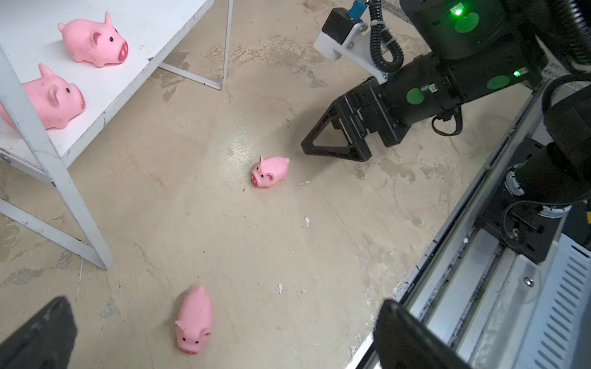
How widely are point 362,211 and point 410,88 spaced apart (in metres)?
0.149

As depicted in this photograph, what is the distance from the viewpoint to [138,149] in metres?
0.358

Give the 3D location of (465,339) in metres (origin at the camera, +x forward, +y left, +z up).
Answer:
(0.360, -0.158, -0.137)

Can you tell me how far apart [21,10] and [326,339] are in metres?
0.405

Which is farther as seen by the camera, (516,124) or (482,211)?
(516,124)

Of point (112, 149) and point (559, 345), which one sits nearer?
point (112, 149)

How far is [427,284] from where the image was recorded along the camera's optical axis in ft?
1.247

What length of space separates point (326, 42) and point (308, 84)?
0.538 ft

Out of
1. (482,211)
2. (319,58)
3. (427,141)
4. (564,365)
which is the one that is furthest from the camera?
(319,58)

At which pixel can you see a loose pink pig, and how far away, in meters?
[194, 320], 0.266 meters

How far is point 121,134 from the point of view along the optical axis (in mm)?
361

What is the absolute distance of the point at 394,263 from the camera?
0.380 meters

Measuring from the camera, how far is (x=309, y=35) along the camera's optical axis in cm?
58.0

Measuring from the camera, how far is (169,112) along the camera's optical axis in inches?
15.72

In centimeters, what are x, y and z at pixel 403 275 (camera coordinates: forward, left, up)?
(37.5, -11.0, -8.9)

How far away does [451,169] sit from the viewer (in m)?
0.479

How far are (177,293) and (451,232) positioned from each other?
33.2 cm

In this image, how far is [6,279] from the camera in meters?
0.252
